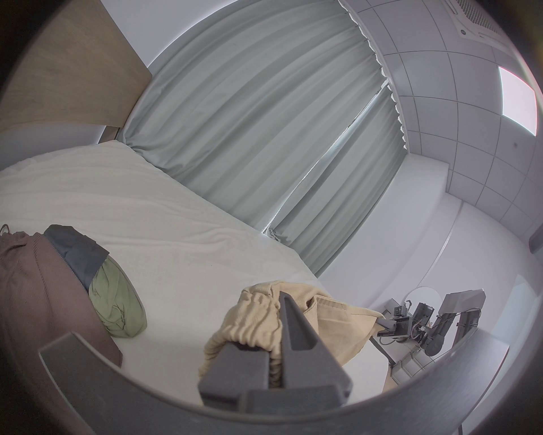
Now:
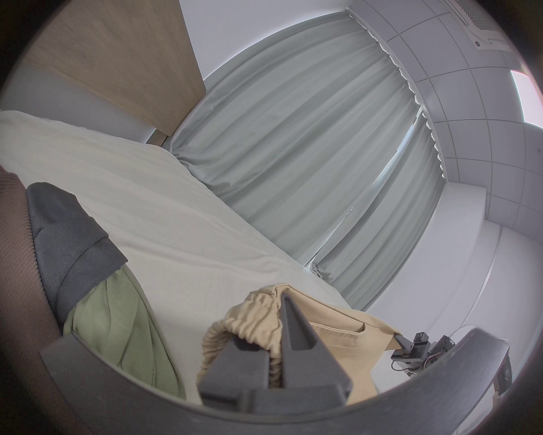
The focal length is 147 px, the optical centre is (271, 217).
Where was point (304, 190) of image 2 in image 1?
[255, 163]
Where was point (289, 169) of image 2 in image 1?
[238, 144]
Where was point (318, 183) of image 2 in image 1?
[268, 155]
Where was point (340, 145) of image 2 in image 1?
[291, 117]
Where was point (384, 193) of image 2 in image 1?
[337, 162]
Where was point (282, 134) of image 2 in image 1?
[230, 110]
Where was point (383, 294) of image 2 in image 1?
[341, 253]
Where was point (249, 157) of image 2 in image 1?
[199, 136]
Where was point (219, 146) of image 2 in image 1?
[169, 130]
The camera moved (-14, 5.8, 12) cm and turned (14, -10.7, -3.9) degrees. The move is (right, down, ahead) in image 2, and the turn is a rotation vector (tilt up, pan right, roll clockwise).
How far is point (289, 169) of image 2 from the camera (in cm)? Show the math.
Match in image 1: (238, 144)
Lens distortion: too large to triangulate
Depth by eye ≈ 100.7 cm
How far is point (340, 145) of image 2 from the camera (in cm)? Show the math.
Match in image 1: (291, 117)
Lens distortion: too large to triangulate
Depth by eye ≈ 102.1 cm
